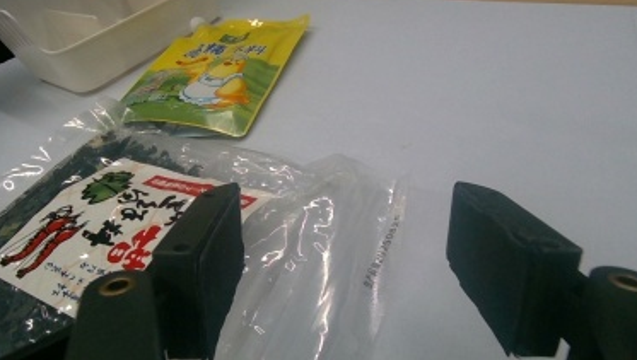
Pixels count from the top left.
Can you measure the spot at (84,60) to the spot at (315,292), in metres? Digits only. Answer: 0.342
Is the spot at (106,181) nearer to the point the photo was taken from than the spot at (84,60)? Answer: yes
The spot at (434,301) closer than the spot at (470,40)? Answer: yes
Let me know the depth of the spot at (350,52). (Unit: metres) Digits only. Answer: 0.357
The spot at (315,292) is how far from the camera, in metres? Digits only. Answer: 0.183
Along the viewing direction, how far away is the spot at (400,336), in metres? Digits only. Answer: 0.161
